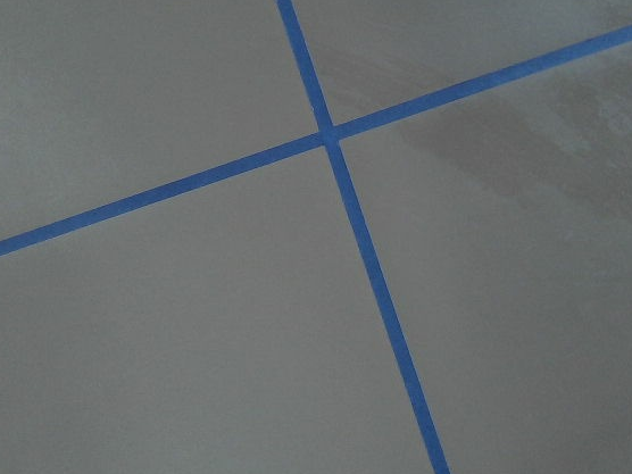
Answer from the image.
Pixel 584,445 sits 34.7cm from the camera.
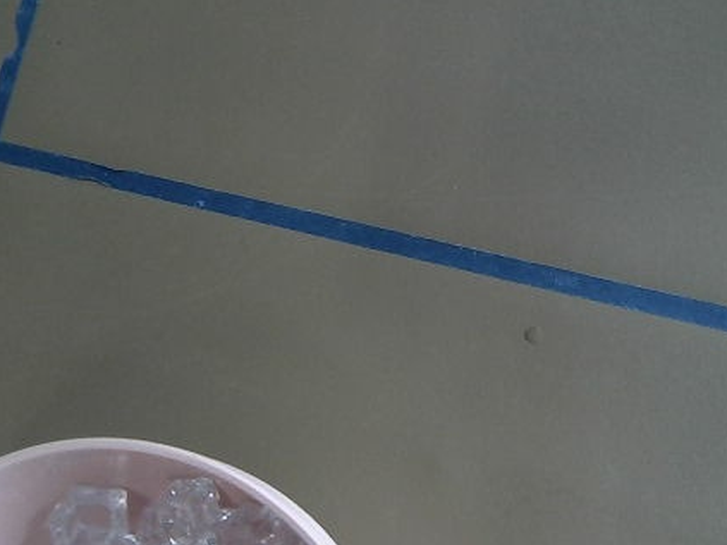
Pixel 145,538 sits 31.4cm from the camera.
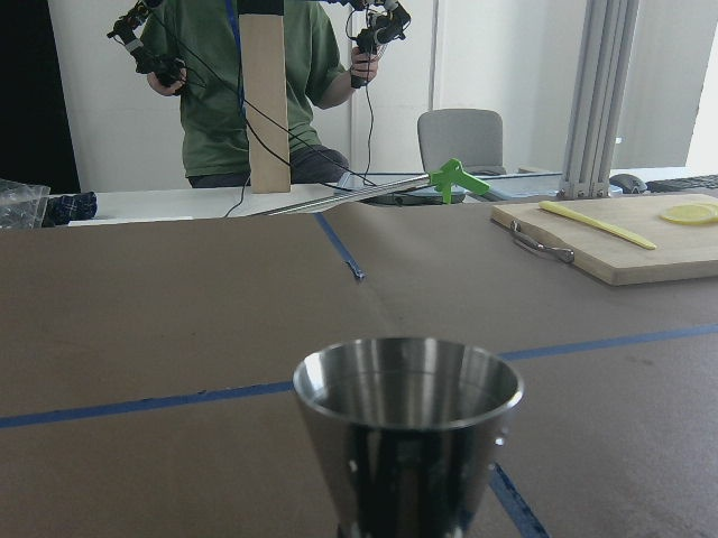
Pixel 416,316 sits 40.6cm from the camera.
